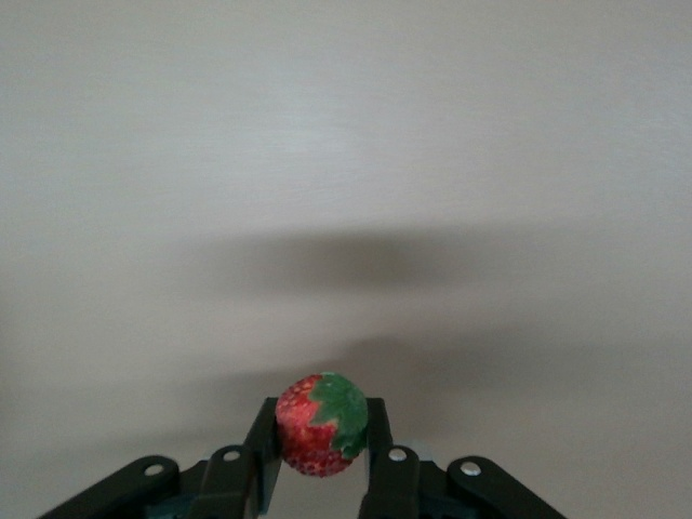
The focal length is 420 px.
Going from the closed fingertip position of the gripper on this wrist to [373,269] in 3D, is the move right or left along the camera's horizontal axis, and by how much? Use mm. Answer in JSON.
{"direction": "right", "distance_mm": 22}

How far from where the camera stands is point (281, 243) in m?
0.198

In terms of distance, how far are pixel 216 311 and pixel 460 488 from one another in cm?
13.9

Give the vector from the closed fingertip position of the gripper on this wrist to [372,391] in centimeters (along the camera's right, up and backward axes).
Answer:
(2.2, -0.2, -4.6)

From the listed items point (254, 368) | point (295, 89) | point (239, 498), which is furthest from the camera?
point (254, 368)

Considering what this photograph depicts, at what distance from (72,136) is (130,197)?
0.036 metres

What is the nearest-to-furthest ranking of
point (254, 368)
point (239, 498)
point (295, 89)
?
point (239, 498)
point (295, 89)
point (254, 368)

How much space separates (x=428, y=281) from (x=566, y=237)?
6.9 centimetres

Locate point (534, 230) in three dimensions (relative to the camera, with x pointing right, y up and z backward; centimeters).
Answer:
(8.8, 1.6, -19.9)

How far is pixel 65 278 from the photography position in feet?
0.652

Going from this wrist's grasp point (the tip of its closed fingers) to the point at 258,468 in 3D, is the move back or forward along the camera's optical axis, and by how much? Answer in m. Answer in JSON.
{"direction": "back", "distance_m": 0.041}

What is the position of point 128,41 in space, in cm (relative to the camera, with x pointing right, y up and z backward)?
(-9.7, 9.8, -18.3)

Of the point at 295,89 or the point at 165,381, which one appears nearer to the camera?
the point at 295,89

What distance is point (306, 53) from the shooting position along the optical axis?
7.28 inches

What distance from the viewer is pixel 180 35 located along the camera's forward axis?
18.3cm

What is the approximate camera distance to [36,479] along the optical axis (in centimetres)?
21.5

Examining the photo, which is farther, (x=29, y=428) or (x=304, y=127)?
(x=29, y=428)

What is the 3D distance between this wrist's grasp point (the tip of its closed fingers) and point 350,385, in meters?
0.026

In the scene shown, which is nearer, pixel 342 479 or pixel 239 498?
pixel 239 498

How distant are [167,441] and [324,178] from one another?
0.509 feet

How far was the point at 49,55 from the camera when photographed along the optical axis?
0.183 metres

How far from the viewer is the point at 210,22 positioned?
0.182 m

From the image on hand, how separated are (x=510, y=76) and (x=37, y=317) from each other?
0.822ft

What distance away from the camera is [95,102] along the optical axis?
186 mm

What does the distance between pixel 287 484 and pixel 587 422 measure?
0.160 meters

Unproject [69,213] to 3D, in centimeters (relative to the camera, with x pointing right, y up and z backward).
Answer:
(-13.1, 2.4, -19.4)

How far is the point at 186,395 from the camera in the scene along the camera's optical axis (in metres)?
0.209
